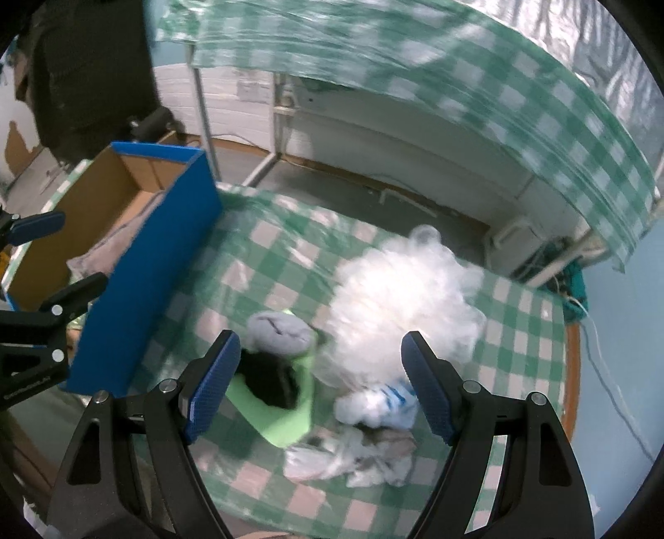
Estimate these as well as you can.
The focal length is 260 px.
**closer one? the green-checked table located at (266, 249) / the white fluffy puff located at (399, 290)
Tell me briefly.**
The white fluffy puff is in front.

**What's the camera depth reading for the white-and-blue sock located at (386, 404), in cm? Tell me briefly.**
It's roughly 22.3 cm from the lens.

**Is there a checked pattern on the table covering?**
Yes, the covering has a green-and-white checked pattern.

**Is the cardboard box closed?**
No, it's open.

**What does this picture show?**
Black gripper jaws reach over a green-and-white checked table holding a fluffy white pouf, a light green item with dark and grey bundles on it, some crumpled plastic, and a blue-sided cardboard box.

